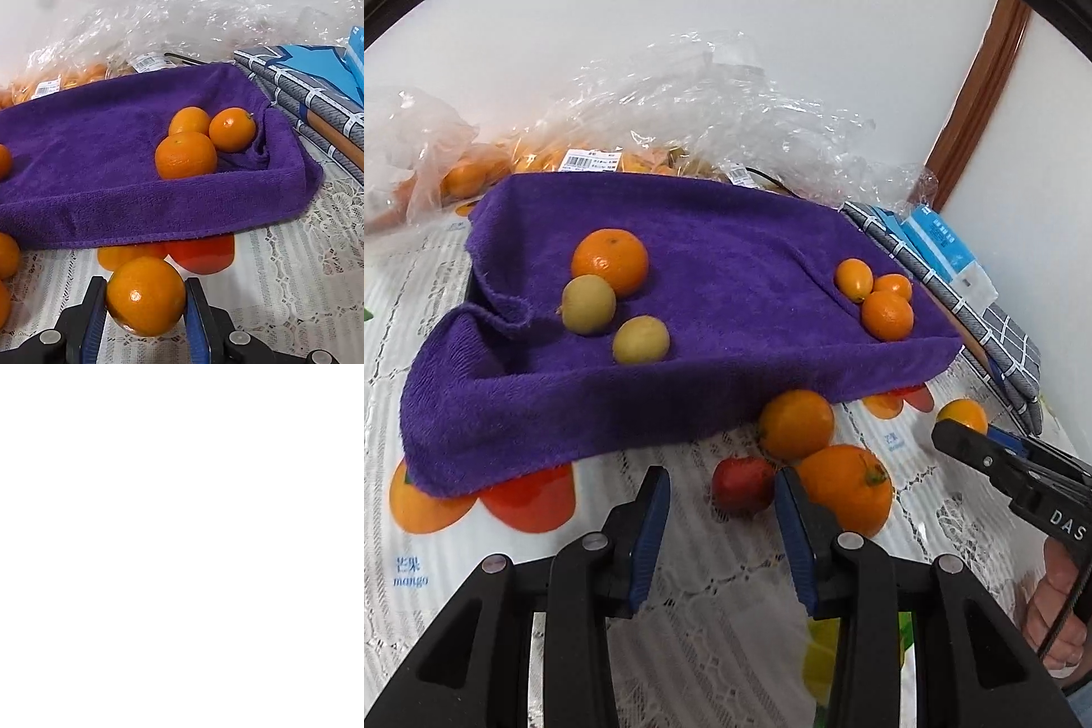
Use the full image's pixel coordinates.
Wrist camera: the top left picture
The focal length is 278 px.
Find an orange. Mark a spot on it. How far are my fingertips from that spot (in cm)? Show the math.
Where the fingertips would meet: pixel (147, 290), depth ≈ 12.9 cm
Orange: pixel (145, 296), depth ≈ 9.7 cm
Forward = object depth - fingertip depth = 9.7 - 12.9 = -3.2 cm
Right of the fingertips ≈ -0.1 cm
Down from the fingertips ≈ -0.7 cm
Total distance = √(forward² + right² + down²) = √((-3.2)² + (-0.1)² + (-0.7)²) = 3.3 cm
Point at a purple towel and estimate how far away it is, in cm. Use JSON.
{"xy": [95, 160], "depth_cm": 23.5}
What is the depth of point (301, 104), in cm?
19.3
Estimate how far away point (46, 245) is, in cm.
17.4
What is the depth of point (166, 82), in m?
0.285
